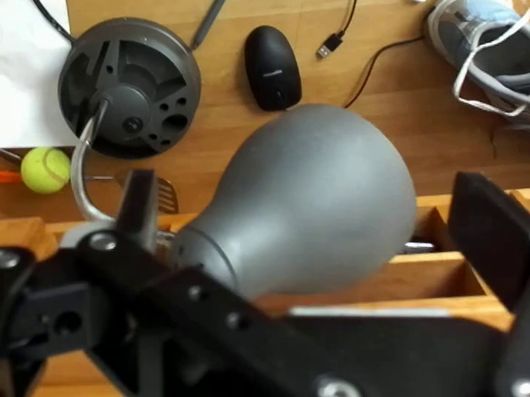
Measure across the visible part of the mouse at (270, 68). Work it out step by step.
Physical size ≈ 6.1 cm
Endpoints: (246, 75), (296, 61)
Apparent size = √((296 - 246)² + (75 - 61)²) = 52 px
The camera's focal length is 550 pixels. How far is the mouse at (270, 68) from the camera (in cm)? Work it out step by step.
Depth = focal length × physical size / apparent size = 550 × 6.1 / 52 = 64.5 cm
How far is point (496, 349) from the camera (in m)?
0.085
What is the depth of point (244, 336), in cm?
8.2
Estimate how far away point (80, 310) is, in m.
0.114
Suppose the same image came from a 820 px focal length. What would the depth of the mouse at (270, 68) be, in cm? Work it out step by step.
Depth = focal length × physical size / apparent size = 820 × 6.1 / 52 = 96.2 cm
